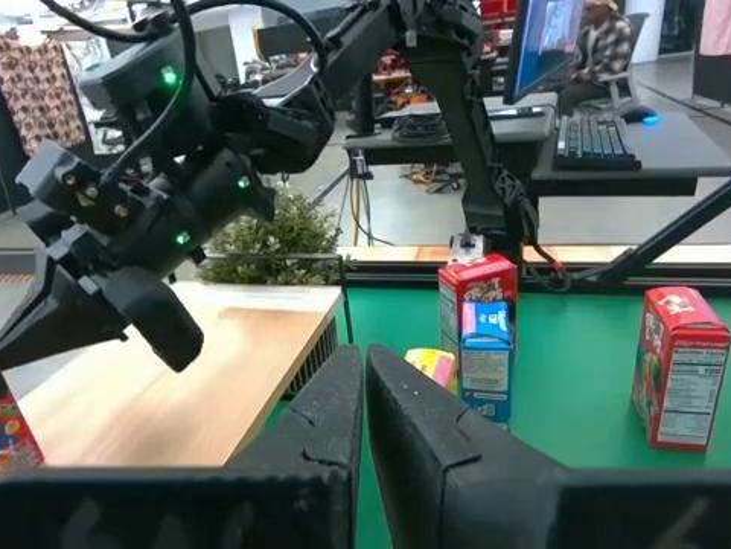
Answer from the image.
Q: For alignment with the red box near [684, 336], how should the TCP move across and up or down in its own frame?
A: right by 276 mm, then down by 117 mm
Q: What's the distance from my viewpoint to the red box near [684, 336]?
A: 382 mm
